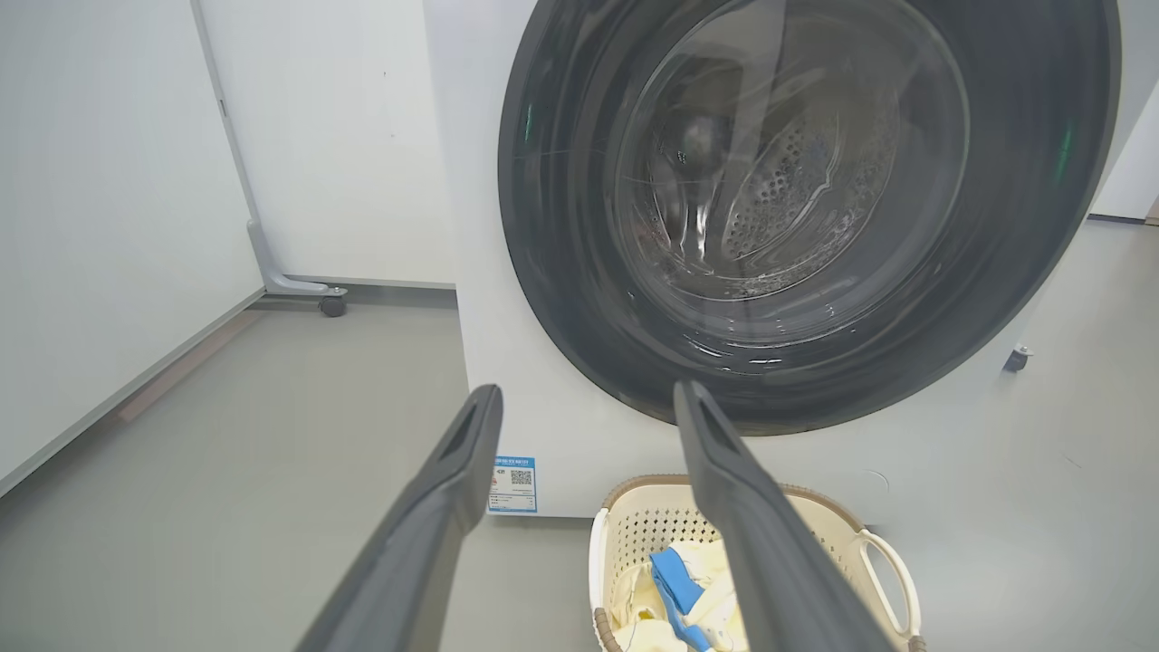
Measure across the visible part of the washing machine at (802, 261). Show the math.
Actual size ≈ 49.6 cm
Edge pixels: (459, 261), (1057, 261)
Size in pixels = 1057 - 459 = 598 px
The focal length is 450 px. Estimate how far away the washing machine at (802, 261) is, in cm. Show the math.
Depth = focal length · actual size / size in pixels = 450 · 49.6 / 598 = 37.3 cm
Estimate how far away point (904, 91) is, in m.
0.342
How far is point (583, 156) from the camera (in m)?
0.351
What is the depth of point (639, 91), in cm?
34.3
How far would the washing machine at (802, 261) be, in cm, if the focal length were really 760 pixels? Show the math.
Depth = focal length · actual size / size in pixels = 760 · 49.6 / 598 = 63.0 cm
